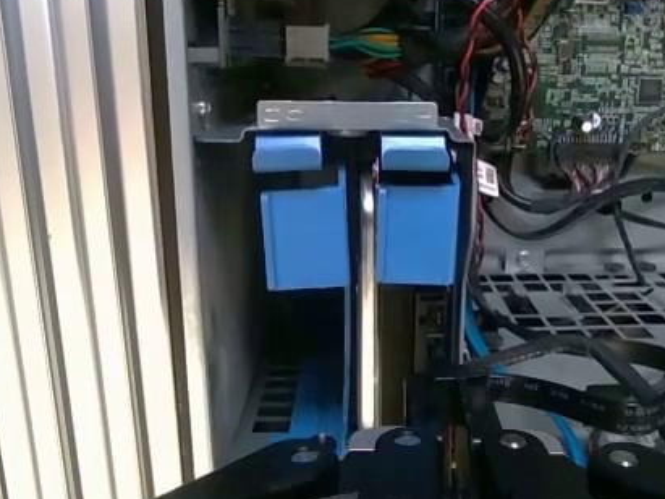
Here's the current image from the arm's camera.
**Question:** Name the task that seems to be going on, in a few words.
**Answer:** Working on a computer's drive bay

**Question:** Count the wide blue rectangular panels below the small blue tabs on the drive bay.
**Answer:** Two panels

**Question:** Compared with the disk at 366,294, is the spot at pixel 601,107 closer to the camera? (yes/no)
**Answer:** no

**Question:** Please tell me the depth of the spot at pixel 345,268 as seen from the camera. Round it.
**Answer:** 17 centimetres

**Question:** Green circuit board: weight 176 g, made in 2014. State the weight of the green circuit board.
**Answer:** The green circuit board weighs 176 g.

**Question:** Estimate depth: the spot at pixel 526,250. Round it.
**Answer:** 32 centimetres

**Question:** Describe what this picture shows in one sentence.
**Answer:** The inside of an open computer case is shown, with a metal drive bay holding blue plastic caddies, black cables and a green circuit board to the right, and dark gripper parts at the bottom.

